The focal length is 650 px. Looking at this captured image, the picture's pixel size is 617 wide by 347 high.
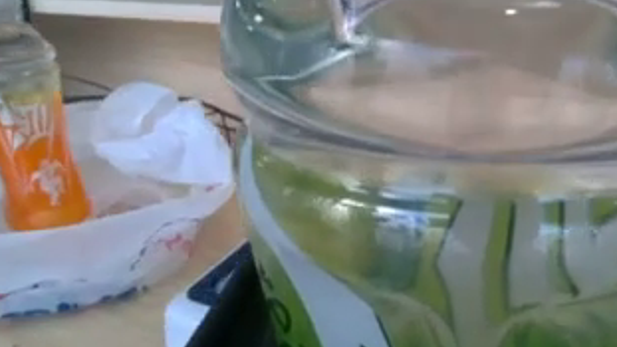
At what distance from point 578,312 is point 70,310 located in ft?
1.615

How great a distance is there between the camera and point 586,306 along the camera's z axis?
70 millimetres

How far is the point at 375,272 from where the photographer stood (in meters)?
0.074

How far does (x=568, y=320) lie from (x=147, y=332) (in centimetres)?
43.9

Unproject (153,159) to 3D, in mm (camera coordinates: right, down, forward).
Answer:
(-127, -10, 585)

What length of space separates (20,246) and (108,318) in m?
0.079

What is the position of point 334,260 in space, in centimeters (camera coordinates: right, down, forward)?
(0.3, 1.0, 7.7)

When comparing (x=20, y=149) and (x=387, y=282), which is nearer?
(x=387, y=282)

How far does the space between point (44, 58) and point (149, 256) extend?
18.6 centimetres

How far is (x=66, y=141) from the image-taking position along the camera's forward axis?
2.002ft

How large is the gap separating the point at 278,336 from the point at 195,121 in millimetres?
499

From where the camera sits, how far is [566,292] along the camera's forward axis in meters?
0.070

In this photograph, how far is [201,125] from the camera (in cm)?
57.4

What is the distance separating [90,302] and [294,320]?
1.500 feet

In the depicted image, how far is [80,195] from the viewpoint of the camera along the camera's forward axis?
617mm

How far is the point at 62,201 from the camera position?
1.980 feet

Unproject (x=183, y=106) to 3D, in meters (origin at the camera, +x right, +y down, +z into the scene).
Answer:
(-0.103, -0.056, 0.589)

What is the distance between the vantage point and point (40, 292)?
0.499m

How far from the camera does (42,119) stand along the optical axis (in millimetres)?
584
